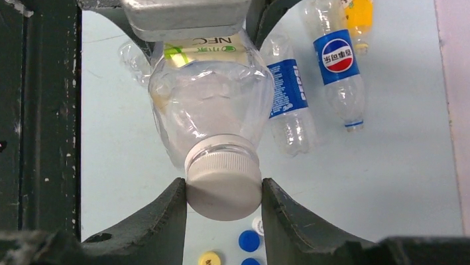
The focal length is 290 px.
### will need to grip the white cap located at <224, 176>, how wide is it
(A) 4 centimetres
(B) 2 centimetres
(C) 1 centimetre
(A)

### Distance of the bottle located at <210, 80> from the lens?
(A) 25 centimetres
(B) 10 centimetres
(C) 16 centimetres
(C)

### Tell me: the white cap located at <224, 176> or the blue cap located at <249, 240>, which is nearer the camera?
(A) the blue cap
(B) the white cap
(B)

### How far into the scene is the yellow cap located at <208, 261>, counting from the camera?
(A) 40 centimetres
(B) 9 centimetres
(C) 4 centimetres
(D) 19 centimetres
(A)

